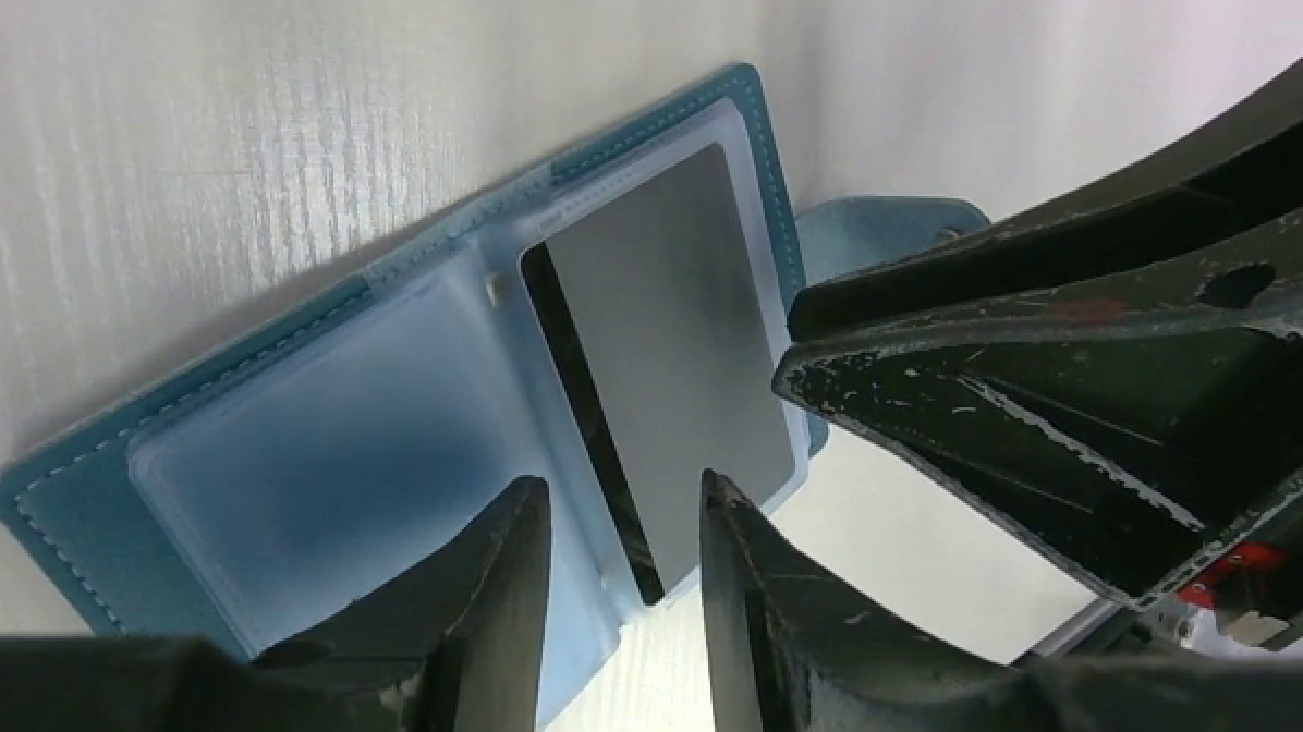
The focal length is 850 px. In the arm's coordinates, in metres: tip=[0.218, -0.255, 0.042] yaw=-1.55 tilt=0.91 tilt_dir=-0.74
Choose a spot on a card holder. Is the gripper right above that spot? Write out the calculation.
Card holder: at (147, 462)
Where the gripper would land: (554, 467)
Error right in the image ~ -0.069 m
Error up in the image ~ 0.017 m
Image right, in the arm's axes = (cos(yaw), sin(yaw)) = (cos(-1.55), sin(-1.55)) = (0.021, -1.000)
Image up, in the arm's axes = (-sin(yaw), cos(yaw)) = (1.000, 0.021)
Move = error right * image right + error up * image up = -0.069 * (0.021, -1.000) + 0.017 * (1.000, 0.021) = (0.016, 0.069) m
Goal = tip + move = (0.218, -0.255) + (0.016, 0.069) = (0.234, -0.186) m
Length of the move = sqrt(0.016**2 + 0.069**2) = 0.071 m
Lined up (within 0.02 m)? 0.071 >= 0.02, so no
